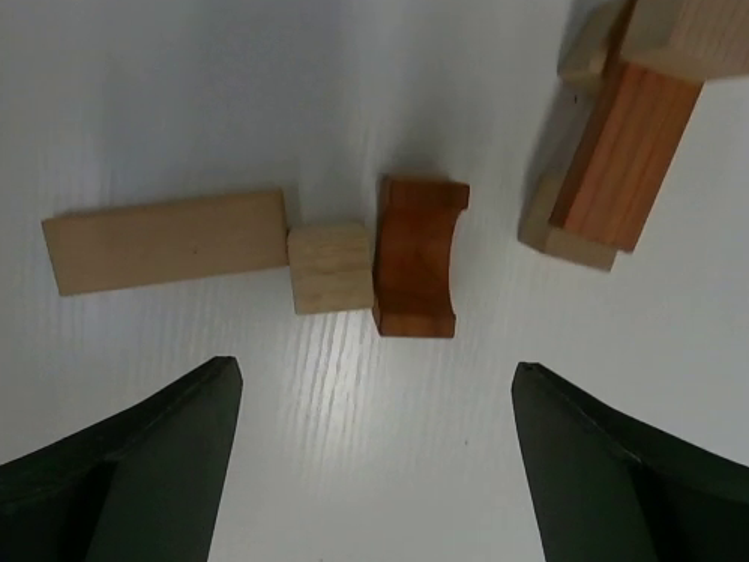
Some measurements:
**Hey, how wide's the tan block near x=329, y=256, in mm?**
29

**Say the depth of the tan block near x=329, y=256. (in mm)**
216

